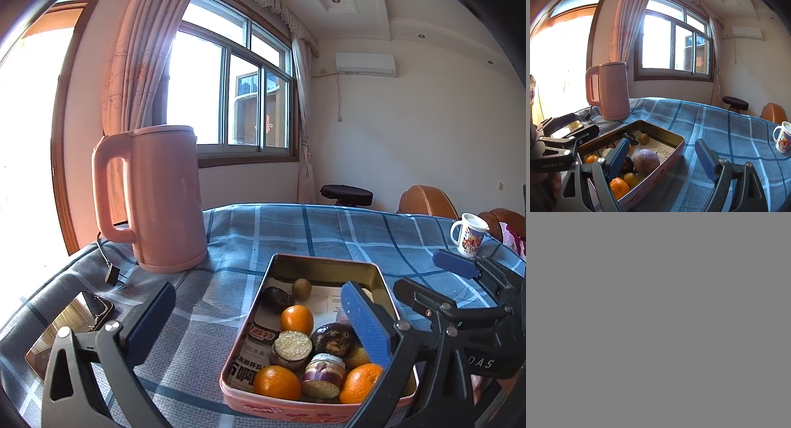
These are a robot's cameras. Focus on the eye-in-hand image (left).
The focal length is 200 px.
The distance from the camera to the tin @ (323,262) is 0.258 meters.
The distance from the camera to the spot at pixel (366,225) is 0.412 meters.
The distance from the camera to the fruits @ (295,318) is 0.180 meters.
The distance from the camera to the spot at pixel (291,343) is 0.151 meters.
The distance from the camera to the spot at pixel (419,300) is 0.093 meters.
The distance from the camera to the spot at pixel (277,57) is 1.837 meters.
